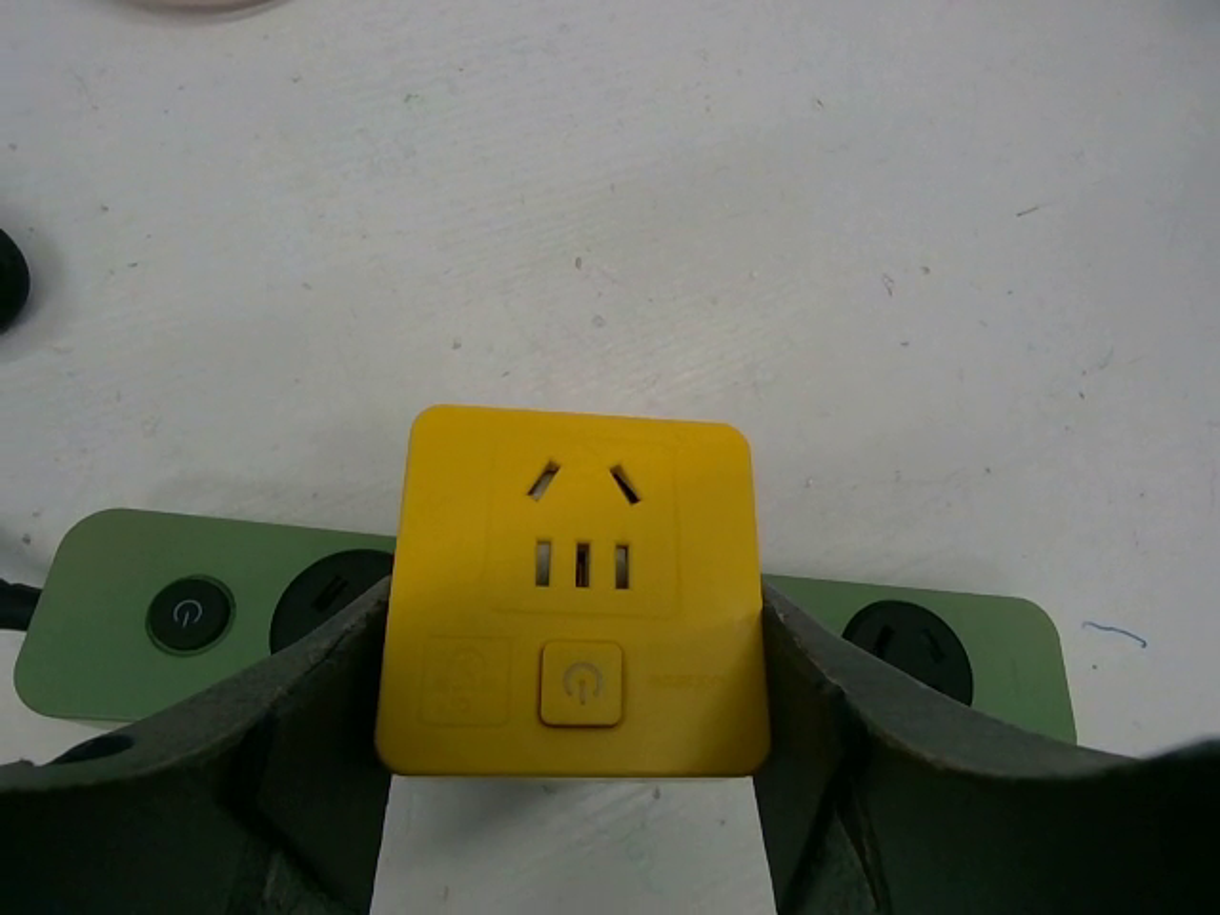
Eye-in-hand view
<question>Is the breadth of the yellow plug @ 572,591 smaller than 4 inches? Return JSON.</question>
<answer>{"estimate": true}</answer>
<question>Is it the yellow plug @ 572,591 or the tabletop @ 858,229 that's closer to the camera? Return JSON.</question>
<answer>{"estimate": "yellow plug"}</answer>
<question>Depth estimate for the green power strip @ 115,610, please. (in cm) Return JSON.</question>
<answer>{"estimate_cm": 16}</answer>
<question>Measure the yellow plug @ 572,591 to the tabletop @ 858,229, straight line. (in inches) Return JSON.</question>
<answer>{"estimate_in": 7}</answer>
